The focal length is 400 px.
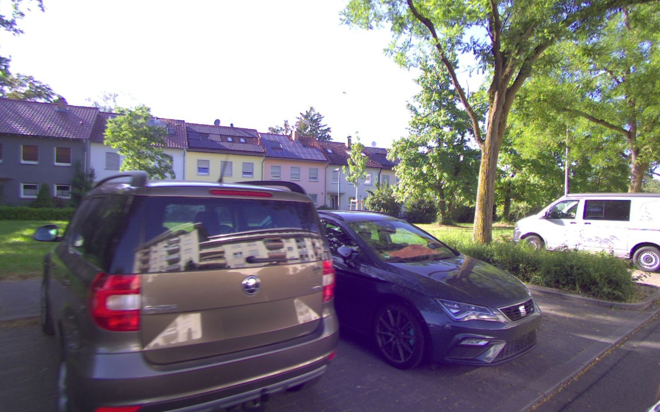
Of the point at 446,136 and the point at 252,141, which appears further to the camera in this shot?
the point at 252,141

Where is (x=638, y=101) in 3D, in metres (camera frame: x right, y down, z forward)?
(12.20, -3.96, 15.55)

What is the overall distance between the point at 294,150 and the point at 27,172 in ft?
76.8

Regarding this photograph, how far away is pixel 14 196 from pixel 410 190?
1163 inches

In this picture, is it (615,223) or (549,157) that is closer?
(615,223)

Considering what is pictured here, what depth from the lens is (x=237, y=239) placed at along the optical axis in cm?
235

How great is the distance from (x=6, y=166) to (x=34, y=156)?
1.91m

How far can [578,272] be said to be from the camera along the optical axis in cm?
716

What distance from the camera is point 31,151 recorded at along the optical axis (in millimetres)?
31248

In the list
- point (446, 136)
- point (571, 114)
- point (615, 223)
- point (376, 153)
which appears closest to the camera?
point (615, 223)

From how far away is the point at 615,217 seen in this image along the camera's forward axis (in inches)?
426

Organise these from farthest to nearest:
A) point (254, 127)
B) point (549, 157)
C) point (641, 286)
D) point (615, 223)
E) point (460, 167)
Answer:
point (254, 127)
point (549, 157)
point (460, 167)
point (615, 223)
point (641, 286)

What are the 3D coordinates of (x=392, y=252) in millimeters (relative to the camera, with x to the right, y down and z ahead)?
(717, 508, 4552)

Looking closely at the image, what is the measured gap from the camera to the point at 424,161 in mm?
31055

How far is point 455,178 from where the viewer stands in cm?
2748

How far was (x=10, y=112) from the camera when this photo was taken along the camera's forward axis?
107 feet

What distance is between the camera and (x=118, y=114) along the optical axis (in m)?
22.0

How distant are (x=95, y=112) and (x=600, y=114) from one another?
1486 inches

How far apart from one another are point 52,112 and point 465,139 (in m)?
33.9

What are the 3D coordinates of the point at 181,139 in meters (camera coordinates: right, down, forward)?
(-13.59, -5.93, 37.14)

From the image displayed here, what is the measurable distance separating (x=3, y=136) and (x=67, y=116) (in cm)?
506

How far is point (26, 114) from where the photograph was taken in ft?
108

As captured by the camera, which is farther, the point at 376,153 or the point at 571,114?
the point at 376,153
